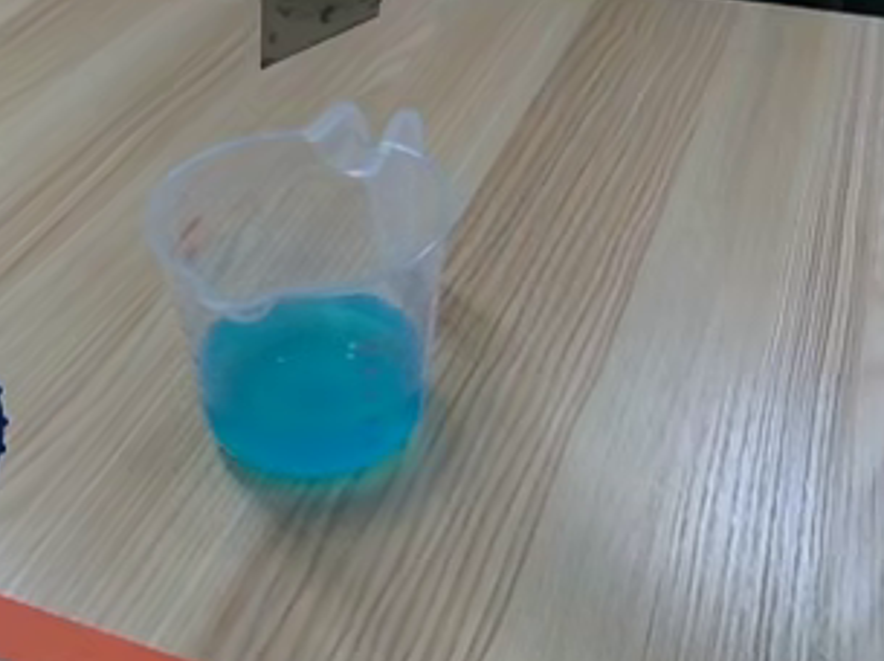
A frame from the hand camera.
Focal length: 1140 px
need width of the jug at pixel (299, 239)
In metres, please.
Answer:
Around 0.077 m across.
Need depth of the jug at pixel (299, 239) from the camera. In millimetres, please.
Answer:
Estimated at 396 mm.
